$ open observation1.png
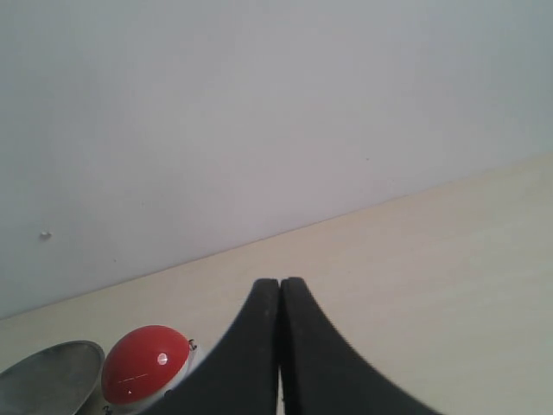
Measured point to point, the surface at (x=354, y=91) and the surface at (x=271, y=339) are 57.6 cm apart.
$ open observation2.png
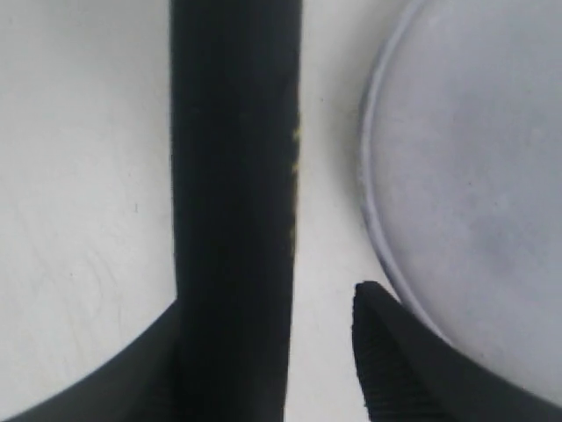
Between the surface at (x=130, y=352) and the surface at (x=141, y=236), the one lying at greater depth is the surface at (x=141, y=236).
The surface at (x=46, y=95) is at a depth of 23.0 cm.
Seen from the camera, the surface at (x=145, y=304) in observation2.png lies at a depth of 18.9 cm.
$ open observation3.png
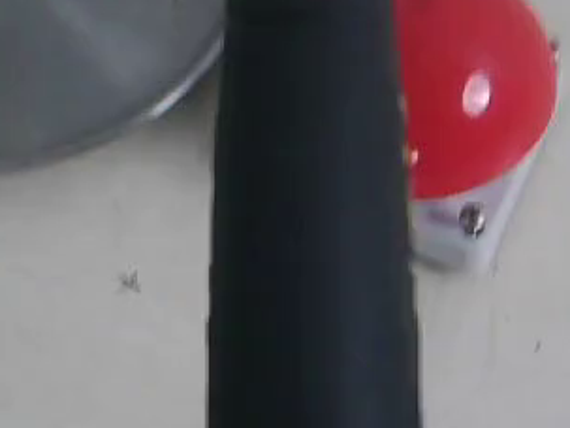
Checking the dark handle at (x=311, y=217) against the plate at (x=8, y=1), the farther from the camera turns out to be the plate.
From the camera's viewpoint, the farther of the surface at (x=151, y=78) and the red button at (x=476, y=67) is the surface at (x=151, y=78).
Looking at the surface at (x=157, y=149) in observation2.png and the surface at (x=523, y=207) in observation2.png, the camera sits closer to the surface at (x=523, y=207) in observation2.png.
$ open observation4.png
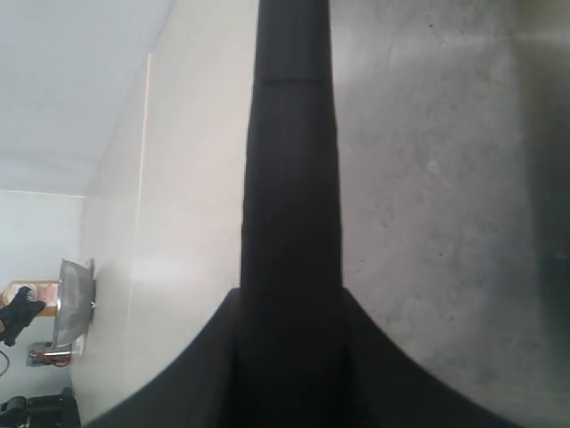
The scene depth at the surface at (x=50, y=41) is 65.7 cm.
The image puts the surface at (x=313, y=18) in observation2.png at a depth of 19.1 cm.
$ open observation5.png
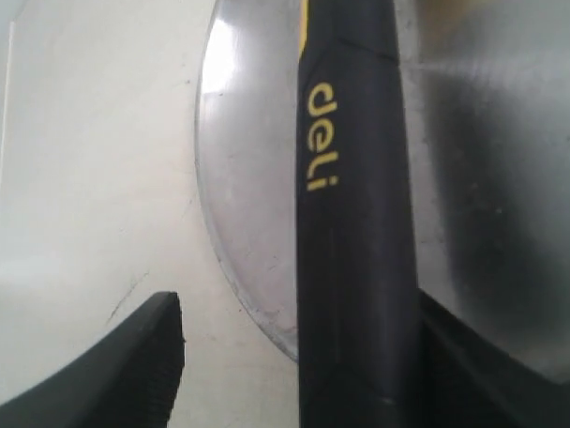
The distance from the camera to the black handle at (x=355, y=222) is 9.4 cm.
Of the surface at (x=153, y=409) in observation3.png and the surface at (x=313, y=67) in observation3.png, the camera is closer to the surface at (x=313, y=67) in observation3.png.
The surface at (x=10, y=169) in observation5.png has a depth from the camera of 53.7 cm.
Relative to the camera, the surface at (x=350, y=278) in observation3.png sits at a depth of 8.6 cm.
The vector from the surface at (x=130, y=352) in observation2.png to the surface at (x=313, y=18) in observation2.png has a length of 15.8 cm.
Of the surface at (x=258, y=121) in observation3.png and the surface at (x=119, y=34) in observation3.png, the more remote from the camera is the surface at (x=119, y=34) in observation3.png.
